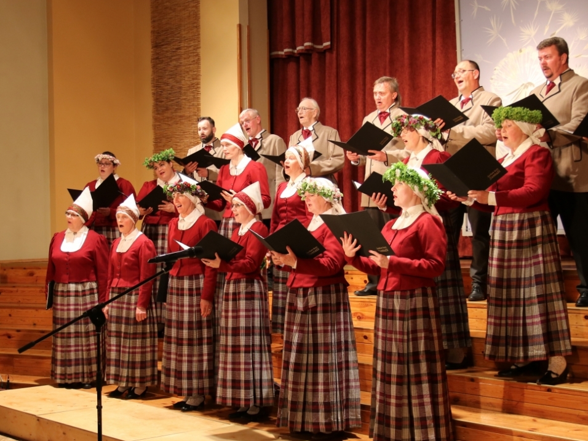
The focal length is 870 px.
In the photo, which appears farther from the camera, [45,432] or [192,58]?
[192,58]

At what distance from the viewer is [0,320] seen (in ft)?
24.1

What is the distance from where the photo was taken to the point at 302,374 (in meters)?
4.30

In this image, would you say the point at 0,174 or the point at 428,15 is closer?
the point at 428,15

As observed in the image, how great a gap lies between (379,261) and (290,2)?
5004 millimetres

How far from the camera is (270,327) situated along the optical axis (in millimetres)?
5155

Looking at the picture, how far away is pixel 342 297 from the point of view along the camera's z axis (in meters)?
4.34

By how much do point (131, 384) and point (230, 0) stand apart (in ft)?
13.9

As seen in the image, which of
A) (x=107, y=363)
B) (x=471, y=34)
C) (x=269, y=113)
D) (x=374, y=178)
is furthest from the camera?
(x=269, y=113)

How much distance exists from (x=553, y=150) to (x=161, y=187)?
2594 mm

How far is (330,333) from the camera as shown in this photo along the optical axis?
4.27 metres

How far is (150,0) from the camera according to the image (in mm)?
9403

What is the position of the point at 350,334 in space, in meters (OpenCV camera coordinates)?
(0.28, 0.56, 4.35)

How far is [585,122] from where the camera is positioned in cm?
434

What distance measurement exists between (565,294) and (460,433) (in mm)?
919

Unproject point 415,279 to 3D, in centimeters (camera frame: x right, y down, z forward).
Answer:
(55, 27, 397)

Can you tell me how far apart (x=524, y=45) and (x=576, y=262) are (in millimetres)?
2342

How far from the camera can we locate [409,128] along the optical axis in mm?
4643

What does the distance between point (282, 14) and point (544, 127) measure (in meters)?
4.48

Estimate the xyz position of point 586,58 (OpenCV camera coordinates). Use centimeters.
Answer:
(202, -112, 616)

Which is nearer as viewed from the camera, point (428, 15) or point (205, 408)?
point (205, 408)

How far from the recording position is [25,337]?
6.94 metres

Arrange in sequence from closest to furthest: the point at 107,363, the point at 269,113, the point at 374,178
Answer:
1. the point at 374,178
2. the point at 107,363
3. the point at 269,113
